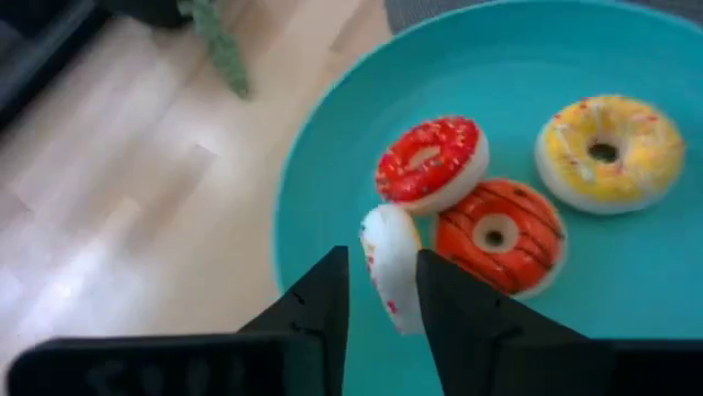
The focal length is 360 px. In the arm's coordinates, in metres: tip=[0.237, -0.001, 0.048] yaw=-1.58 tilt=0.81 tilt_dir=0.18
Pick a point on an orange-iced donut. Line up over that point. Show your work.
Orange-iced donut: at (500, 234)
Spot straight below the gripper: (389, 268)
Error right in the picture ≈ 0.040 m
Error up in the picture ≈ 0.017 m
Picture right, in the arm's axes = (cos(yaw), sin(yaw)) = (cos(-1.58), sin(-1.58)) = (-0.009, -1.000)
Picture up, in the arm's axes = (-sin(yaw), cos(yaw)) = (1.000, -0.009)
Move = error right · picture right + error up · picture up = 0.040 · (-0.009, -1.000) + 0.017 · (1.000, -0.009) = (0.017, -0.040) m
New position = tip + move = (0.237, -0.001) + (0.017, -0.040) = (0.254, -0.041) m
Distance to move = √(0.017² + (-0.040)²) = 0.043 m
Lined up before moving (within 0.02 m)? 0.043 ≥ 0.02, so no
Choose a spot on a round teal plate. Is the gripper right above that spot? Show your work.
Round teal plate: at (330, 166)
Spot straight below the gripper: (389, 268)
Error right in the picture ≈ -0.031 m
Error up in the picture ≈ 0.062 m
Picture right, in the arm's axes = (cos(yaw), sin(yaw)) = (cos(-1.58), sin(-1.58)) = (-0.009, -1.000)
Picture up, in the arm's axes = (-sin(yaw), cos(yaw)) = (1.000, -0.009)
Move = error right · picture right + error up · picture up = -0.031 · (-0.009, -1.000) + 0.062 · (1.000, -0.009) = (0.062, 0.030) m
New position = tip + move = (0.237, -0.001) + (0.062, 0.030) = (0.299, 0.029) m
Distance to move = √(0.062² + 0.030²) = 0.069 m
Lined up (within 0.02 m)? 0.069 ≥ 0.02, so no
